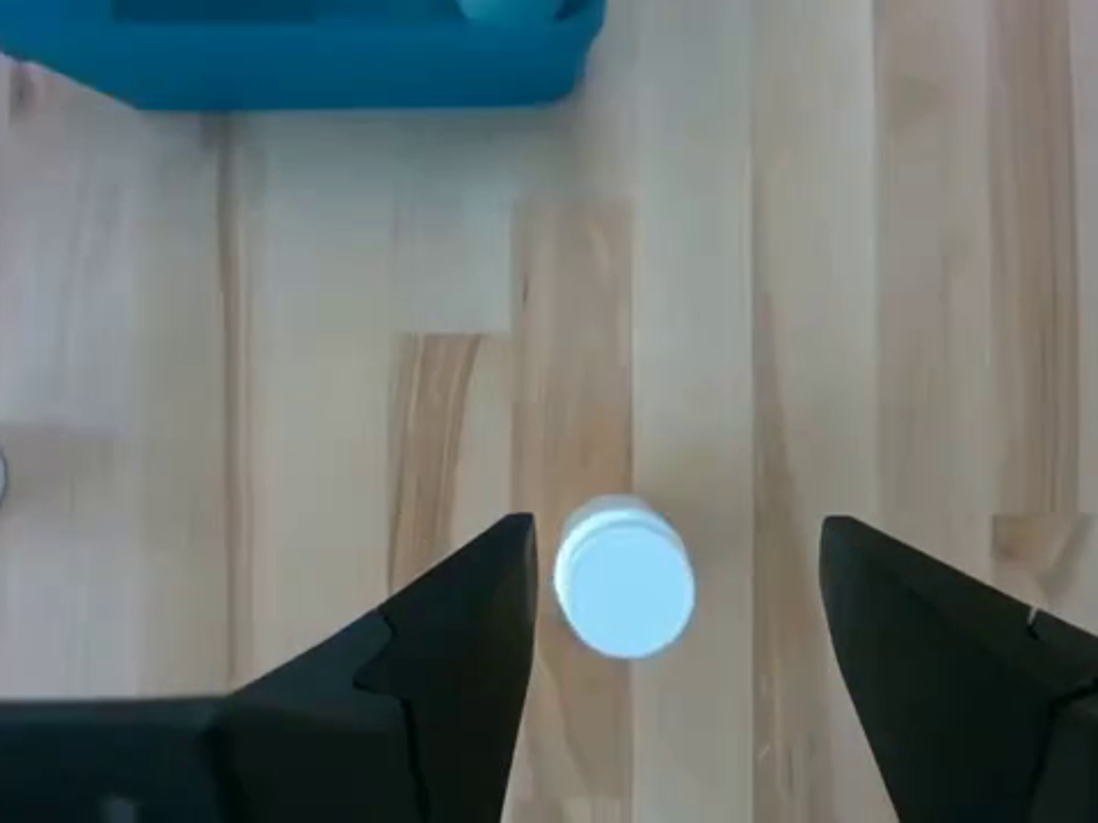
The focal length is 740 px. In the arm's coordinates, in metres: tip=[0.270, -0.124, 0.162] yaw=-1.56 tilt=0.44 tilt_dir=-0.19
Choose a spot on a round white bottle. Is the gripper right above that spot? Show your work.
Round white bottle: pixel (625, 581)
Spot straight below the gripper: (616, 515)
Error right in the image ≈ 0.002 m
Error up in the image ≈ -0.017 m
Image right, in the arm's axes = (cos(yaw), sin(yaw)) = (cos(-1.56), sin(-1.56)) = (0.011, -1.000)
Image up, in the arm's axes = (-sin(yaw), cos(yaw)) = (1.000, 0.011)
Move = error right × image right + error up × image up = 0.002 × (0.011, -1.000) + (-0.017) × (1.000, 0.011) = (-0.017, -0.002) m
New position = tip + move = (0.270, -0.124) + (-0.017, -0.002) = (0.253, -0.126) m
Length of the move = √((-0.017)² + (-0.002)²) = 0.017 m
Lined up (within 0.02 m)? 0.017 < 0.02, so yes
